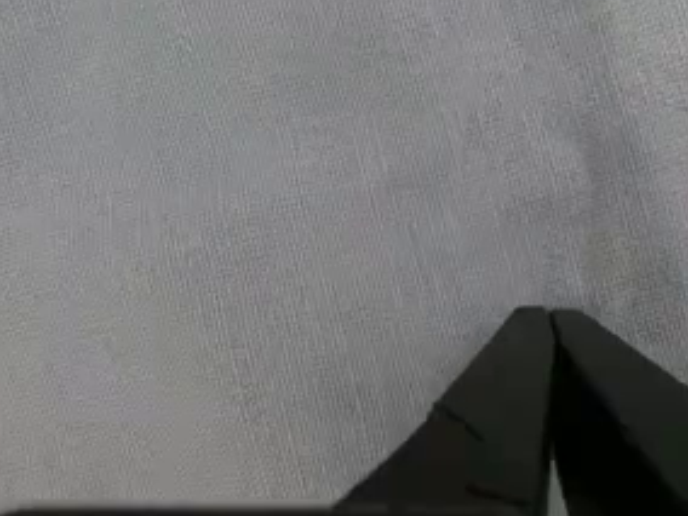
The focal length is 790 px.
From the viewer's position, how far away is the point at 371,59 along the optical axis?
108 millimetres

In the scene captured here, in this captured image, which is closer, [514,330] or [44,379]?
[514,330]

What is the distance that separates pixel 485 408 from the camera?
7.3cm

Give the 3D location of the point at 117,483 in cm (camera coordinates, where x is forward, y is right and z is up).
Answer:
(12.0, -3.1, -3.2)

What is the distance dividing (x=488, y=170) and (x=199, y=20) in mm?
46

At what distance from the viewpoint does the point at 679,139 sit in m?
0.10

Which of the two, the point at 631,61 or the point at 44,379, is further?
the point at 44,379

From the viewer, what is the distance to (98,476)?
0.12 m

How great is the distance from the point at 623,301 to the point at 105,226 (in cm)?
7.4

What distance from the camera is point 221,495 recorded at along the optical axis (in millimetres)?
116

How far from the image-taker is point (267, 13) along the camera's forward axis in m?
0.11

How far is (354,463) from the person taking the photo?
11.2 centimetres

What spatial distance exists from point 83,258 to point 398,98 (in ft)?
0.17

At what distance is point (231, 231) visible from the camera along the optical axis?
0.374ft

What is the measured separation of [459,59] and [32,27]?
6.2cm

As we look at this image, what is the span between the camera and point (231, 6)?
112 millimetres

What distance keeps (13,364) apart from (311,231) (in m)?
0.05

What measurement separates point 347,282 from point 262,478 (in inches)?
1.18

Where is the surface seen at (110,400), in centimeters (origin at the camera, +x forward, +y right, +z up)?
(11.9, -3.2, -2.0)

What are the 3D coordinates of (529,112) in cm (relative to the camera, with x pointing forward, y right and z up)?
(10.4, 2.5, 2.0)
